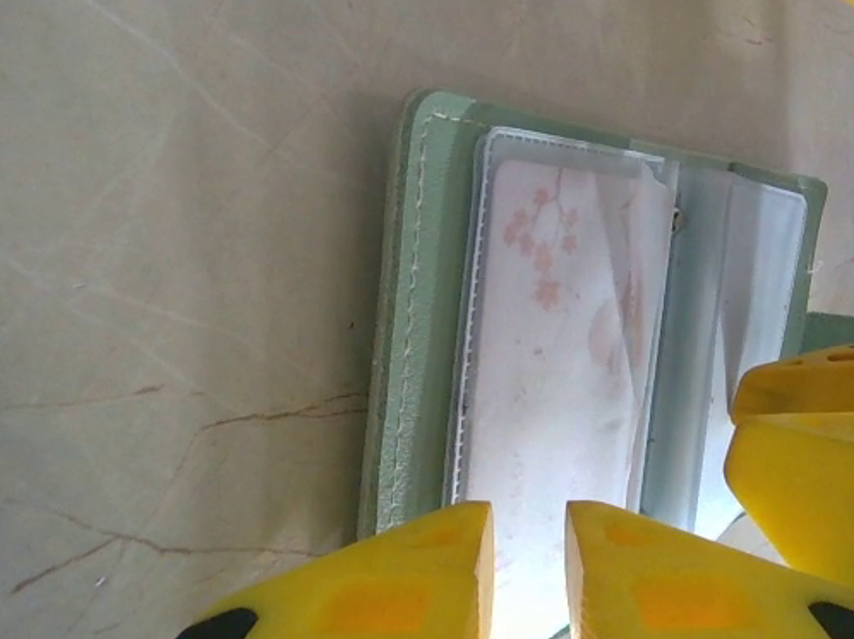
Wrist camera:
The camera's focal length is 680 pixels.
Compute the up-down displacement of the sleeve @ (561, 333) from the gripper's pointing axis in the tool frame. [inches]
Up 0.5 inches
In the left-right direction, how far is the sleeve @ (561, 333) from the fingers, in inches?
Right 0.2 inches
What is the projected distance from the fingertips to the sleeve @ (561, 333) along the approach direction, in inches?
About 1.3 inches
